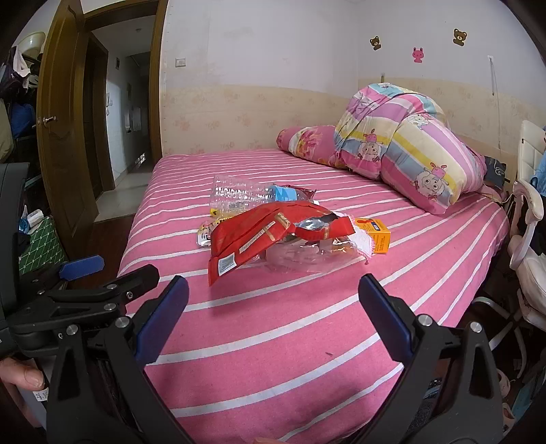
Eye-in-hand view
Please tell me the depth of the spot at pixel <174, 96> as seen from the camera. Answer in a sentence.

The spot at pixel <174, 96> lies at roughly 133.9 cm from the camera.

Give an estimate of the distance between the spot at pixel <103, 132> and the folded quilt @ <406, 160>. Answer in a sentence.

The spot at pixel <103, 132> and the folded quilt @ <406, 160> sit about 307.2 cm from each other.

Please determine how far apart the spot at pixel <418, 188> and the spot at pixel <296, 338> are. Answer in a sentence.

The distance separating the spot at pixel <418, 188> and the spot at pixel <296, 338> is roughly 61.9 cm.

